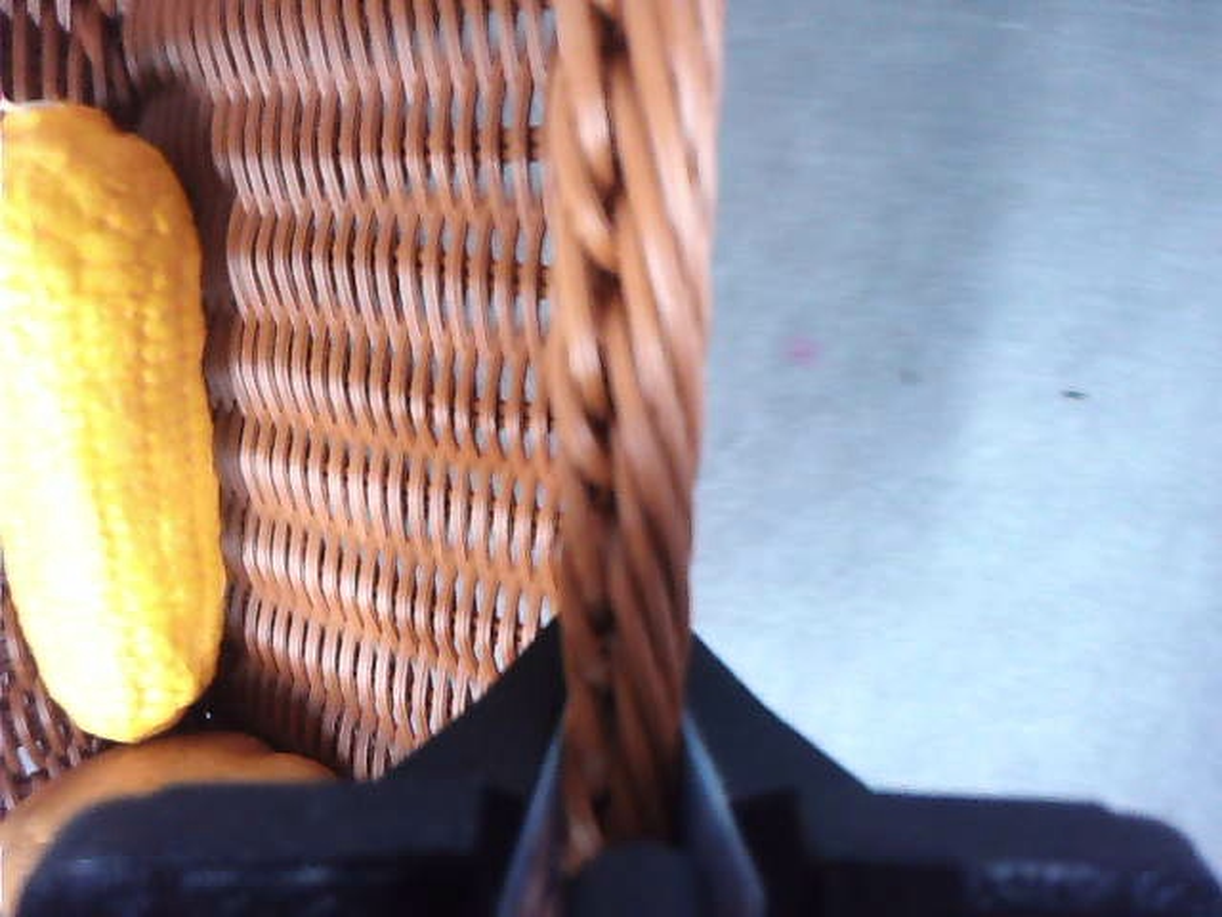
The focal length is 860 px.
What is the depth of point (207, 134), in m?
0.194
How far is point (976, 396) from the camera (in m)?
0.298
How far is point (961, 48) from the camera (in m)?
0.278
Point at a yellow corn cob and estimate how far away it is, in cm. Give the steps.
Pixel: (107, 478)
Edge pixels: (82, 108), (123, 739)
Apparent span = sqrt((123 - 82)**2 + (739 - 108)**2) = 632 px
Real span ~ 13.9 cm
Depth = focal length * real span / apparent span = 860 * 13.9 / 632 = 18.9 cm
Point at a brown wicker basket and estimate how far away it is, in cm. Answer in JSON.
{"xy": [455, 344], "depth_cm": 17.2}
